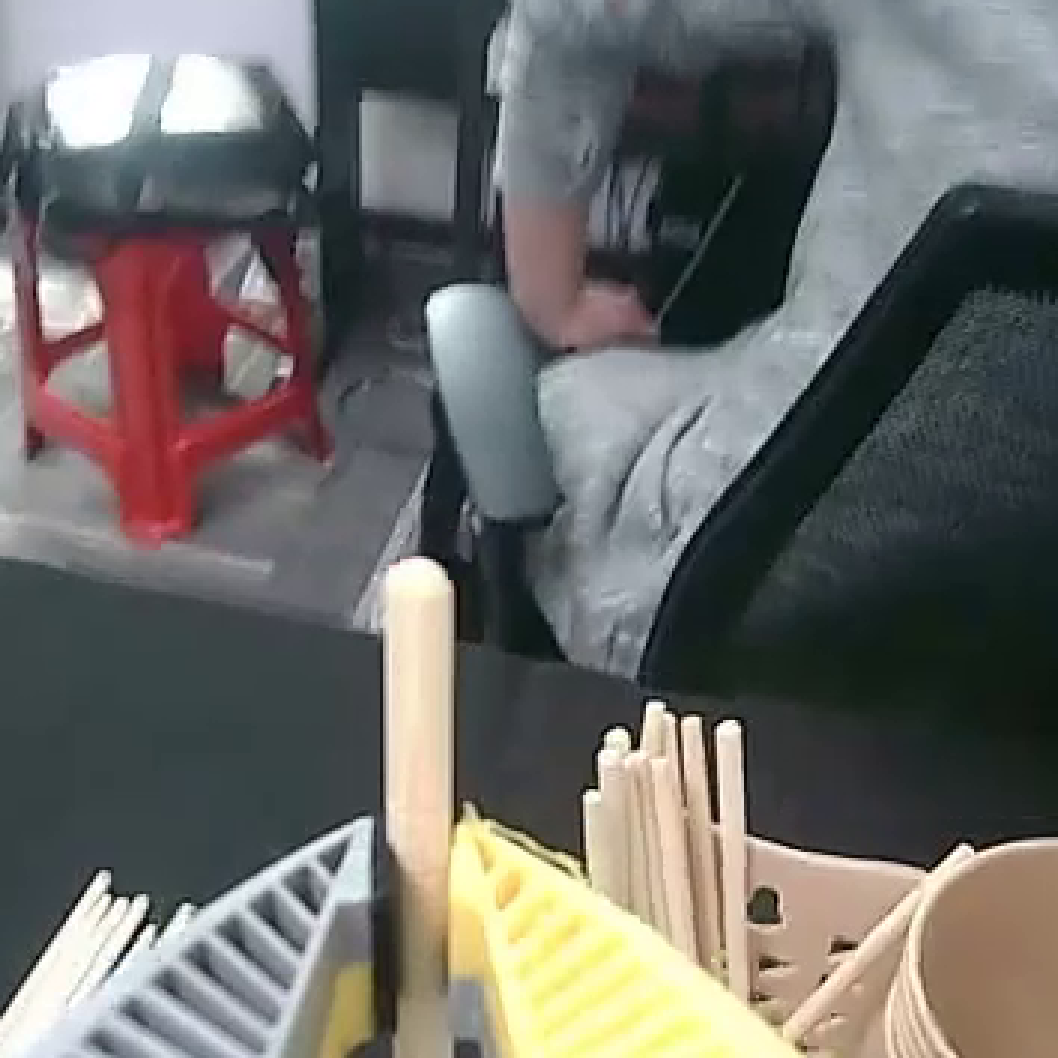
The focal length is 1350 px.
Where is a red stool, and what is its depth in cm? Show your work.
Location: (141, 201)
Edges: (147, 58), (184, 532)
Apparent size = √((184 − 147)² + (532 − 58)²) = 475 px
True size ≈ 57.8 cm
Distance = focal length × true size / apparent size = 1350 × 57.8 / 475 = 164.3 cm
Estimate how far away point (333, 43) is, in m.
1.713
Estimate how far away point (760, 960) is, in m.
0.346
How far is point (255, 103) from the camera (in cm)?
161.2
